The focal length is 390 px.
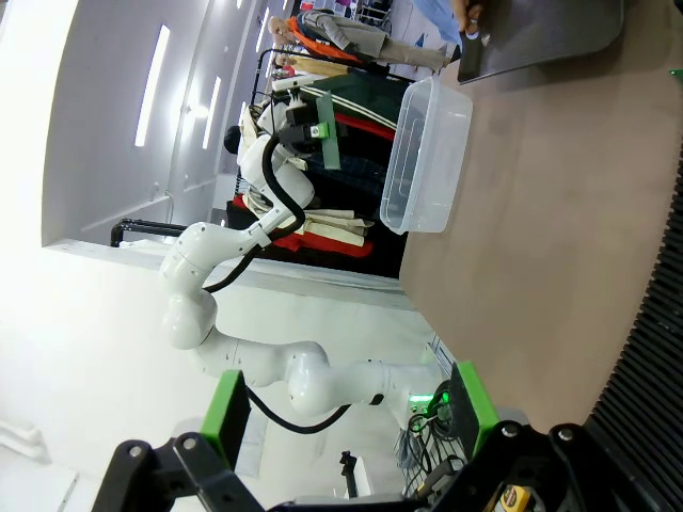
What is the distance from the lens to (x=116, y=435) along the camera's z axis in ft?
7.028

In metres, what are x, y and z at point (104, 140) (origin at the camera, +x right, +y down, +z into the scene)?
(-1.681, -0.876, 2.254)

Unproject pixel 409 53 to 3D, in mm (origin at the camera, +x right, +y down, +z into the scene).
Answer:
(570, -1796, 2913)

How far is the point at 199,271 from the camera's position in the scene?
0.778m

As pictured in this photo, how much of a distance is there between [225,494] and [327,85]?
192.2 cm

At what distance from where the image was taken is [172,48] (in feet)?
9.863

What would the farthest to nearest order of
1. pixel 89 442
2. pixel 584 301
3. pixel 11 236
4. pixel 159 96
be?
pixel 159 96 > pixel 89 442 > pixel 11 236 > pixel 584 301

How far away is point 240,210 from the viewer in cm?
205.0

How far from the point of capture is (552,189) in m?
0.450

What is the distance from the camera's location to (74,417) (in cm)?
207.3

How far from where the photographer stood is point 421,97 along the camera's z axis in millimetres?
797

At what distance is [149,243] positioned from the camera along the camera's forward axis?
218.4 cm

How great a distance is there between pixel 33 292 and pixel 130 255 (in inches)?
28.44

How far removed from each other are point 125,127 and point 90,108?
63.0 cm

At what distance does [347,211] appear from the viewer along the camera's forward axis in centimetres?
204.5

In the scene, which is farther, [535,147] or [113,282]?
[113,282]

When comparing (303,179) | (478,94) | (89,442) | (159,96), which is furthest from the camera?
(159,96)

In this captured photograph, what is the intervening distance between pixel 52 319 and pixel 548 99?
8.368 ft

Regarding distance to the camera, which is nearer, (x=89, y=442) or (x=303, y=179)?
(x=303, y=179)

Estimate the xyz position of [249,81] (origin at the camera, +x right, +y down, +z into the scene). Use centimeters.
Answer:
(-162.7, -319.4, 607.4)

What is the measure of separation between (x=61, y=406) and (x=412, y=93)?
110.72 inches

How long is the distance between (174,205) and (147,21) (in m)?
2.330

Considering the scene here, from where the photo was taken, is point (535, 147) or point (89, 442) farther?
point (89, 442)
